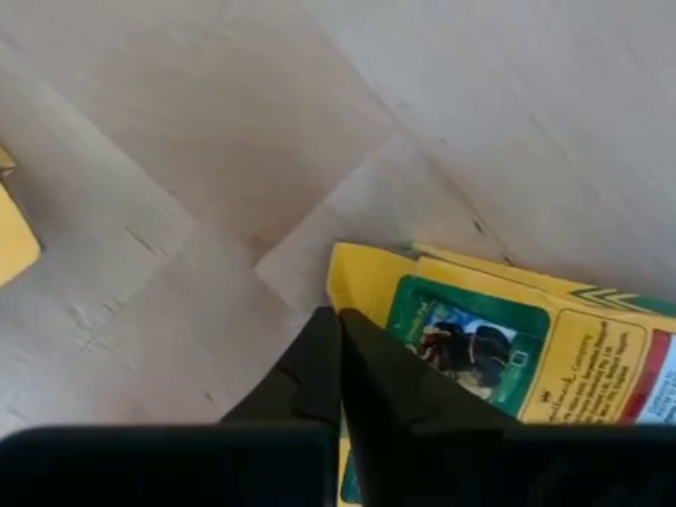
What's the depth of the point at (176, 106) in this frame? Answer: 9.3 cm
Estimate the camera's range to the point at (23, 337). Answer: 10.3 cm
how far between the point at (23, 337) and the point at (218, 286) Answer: 4.9 cm
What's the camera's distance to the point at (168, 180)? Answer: 9.7 cm
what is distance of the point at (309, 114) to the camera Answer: 9.7 cm
